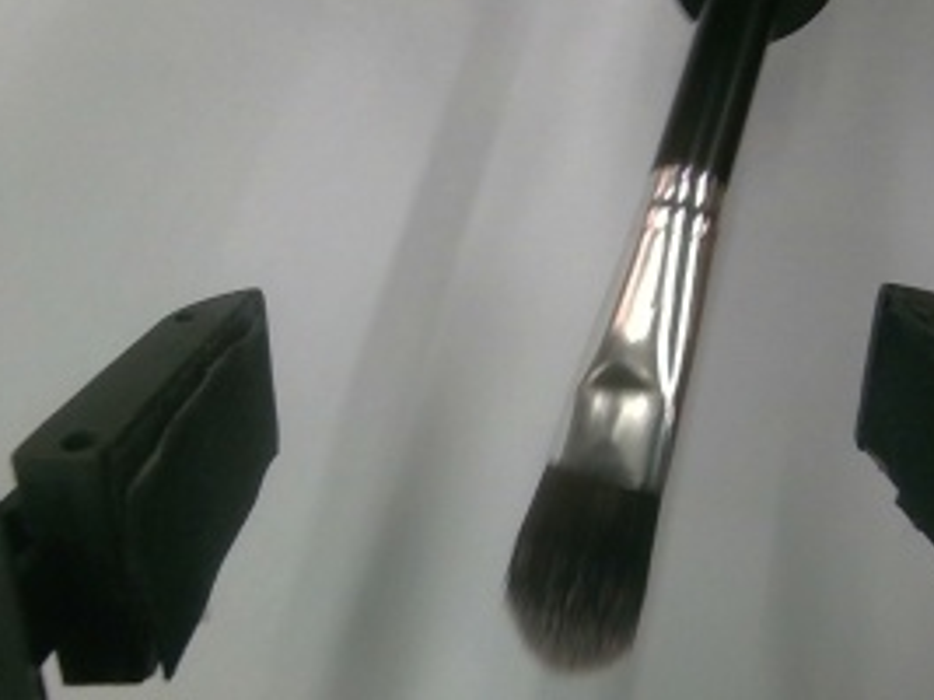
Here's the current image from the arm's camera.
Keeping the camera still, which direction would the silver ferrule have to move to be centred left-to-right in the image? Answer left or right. left
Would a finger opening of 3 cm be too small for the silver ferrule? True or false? false
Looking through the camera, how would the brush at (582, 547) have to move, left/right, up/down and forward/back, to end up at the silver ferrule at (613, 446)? 0.4 cm right, 1.2 cm up and 0.2 cm forward
